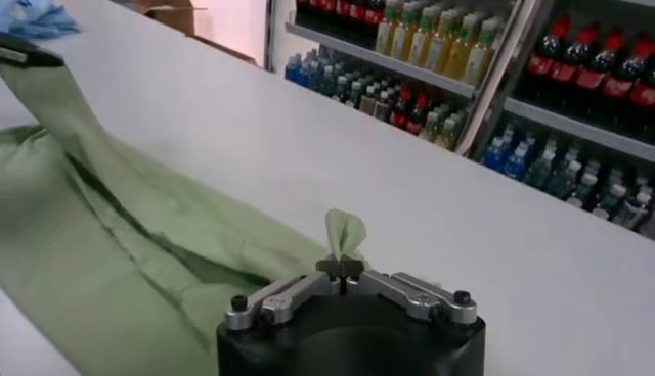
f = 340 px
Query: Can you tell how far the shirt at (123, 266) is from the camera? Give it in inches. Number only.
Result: 12.6
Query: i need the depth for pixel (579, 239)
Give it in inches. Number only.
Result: 17.5
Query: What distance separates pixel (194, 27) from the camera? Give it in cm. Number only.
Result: 276.8
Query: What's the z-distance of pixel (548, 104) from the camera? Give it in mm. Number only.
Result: 1072
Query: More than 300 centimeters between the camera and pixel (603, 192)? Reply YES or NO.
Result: NO
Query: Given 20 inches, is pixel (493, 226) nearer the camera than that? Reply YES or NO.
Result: YES
